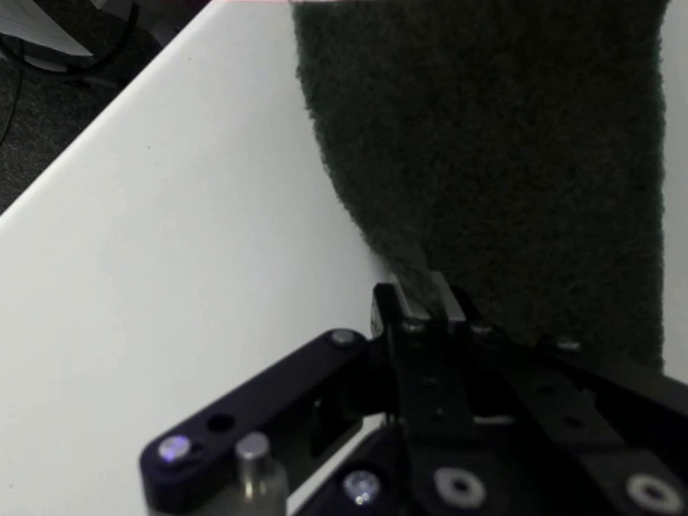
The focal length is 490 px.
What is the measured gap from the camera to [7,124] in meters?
0.991

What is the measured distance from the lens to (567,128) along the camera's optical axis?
6.20 inches

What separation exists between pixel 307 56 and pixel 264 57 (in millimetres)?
13

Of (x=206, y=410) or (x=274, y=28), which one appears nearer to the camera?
(x=206, y=410)

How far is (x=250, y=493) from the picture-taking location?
0.277 feet

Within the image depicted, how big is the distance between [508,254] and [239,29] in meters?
0.112

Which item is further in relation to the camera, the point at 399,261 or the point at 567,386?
the point at 399,261

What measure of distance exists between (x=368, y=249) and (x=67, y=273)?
0.352 ft

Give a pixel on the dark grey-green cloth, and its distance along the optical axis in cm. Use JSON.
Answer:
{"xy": [512, 158], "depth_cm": 16.0}

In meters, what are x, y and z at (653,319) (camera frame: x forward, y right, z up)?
(0.173, 0.103, -0.020)

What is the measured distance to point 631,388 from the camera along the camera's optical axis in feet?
0.353

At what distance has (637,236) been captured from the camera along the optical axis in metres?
0.164

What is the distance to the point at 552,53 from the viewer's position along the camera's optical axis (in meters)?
0.153

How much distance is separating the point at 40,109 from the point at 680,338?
1.154 meters

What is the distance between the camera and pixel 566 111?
0.157m

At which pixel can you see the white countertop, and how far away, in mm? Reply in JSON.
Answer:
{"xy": [104, 301], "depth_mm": 171}

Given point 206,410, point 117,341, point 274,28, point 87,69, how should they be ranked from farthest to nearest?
point 87,69 → point 117,341 → point 274,28 → point 206,410

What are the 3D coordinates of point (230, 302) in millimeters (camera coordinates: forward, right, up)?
(175, -41, -16)

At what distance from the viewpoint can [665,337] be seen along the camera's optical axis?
0.632ft
